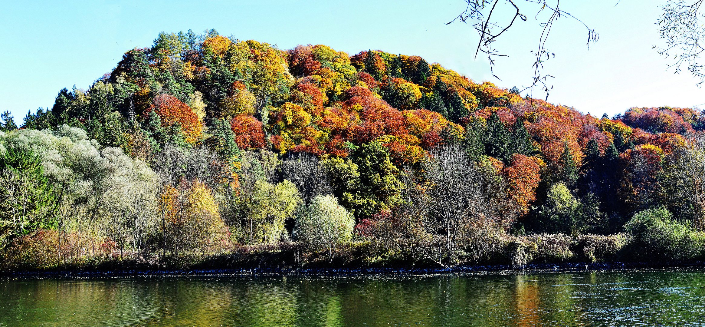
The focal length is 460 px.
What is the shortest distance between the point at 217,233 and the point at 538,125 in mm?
43625

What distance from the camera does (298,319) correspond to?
17.8 meters

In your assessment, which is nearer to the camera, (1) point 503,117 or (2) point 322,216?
(2) point 322,216

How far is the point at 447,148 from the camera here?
153 feet

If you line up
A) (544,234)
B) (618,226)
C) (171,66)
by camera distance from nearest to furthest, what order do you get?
(544,234)
(618,226)
(171,66)

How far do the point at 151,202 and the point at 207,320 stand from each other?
83.2ft

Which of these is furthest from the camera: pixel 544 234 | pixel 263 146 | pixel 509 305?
pixel 263 146

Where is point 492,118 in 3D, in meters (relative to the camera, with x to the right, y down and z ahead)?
(18.16, -5.78, 59.38)

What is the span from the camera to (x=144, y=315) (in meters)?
19.1

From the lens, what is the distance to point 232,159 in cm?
5350

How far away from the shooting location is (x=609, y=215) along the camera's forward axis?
5059 centimetres

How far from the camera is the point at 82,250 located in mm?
36906

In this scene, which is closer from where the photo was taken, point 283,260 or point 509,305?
point 509,305

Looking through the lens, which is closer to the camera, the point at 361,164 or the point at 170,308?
the point at 170,308

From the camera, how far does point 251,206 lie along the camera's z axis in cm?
4341

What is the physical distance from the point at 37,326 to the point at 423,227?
24.1 metres

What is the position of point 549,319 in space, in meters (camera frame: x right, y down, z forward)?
(6.98, 5.50, 16.20)

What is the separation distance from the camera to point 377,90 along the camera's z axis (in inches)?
2980

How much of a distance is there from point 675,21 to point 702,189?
41.2 metres

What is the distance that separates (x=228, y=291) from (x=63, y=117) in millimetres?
40028

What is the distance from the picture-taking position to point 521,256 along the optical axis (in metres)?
33.0

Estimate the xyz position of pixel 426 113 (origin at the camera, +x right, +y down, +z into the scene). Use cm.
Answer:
(1011, -688, 6262)

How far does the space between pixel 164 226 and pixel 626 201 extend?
151 feet
